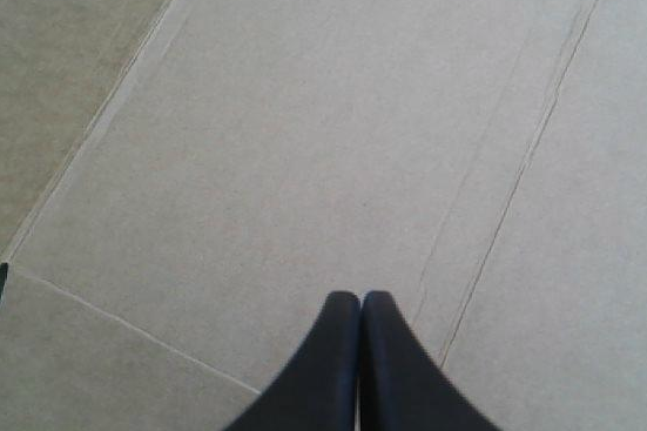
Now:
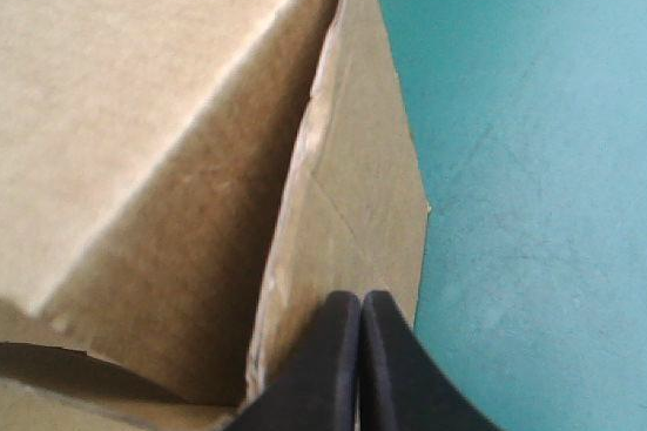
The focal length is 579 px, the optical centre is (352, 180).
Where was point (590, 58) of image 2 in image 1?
out of view
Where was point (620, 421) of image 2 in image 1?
[450, 62]
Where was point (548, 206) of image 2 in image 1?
out of view
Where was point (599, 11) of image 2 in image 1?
out of view
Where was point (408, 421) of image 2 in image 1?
on the gripper
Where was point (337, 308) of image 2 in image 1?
on the gripper
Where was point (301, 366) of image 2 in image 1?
on the gripper
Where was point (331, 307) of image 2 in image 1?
on the gripper
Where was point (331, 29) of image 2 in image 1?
out of view
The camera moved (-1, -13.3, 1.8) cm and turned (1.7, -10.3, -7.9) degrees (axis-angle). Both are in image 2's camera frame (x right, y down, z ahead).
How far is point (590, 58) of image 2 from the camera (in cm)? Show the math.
Match in image 1: out of view, so can't triangulate
Depth ≈ 28.8 cm
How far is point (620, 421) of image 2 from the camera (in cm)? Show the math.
Match in image 1: (450, 62)
Lens distortion: small
Corrected for the turn = (450, 62) rotated by (-1.7, 10.3, 7.9) degrees = (576, 97)
Shift in y = 97 − 421 = -324 px
Pixels from centre = 97 − 180 = -83 px
Depth = (focal length × move down − pixels from centre × move ahead) ÷ shift = (579 × (-13.3) − (-83) × 1.8) ÷ (-324) = (-7700.7 − (-149.4)) ÷ (-324) = -7551.3 ÷ (-324) = 23.3 cm
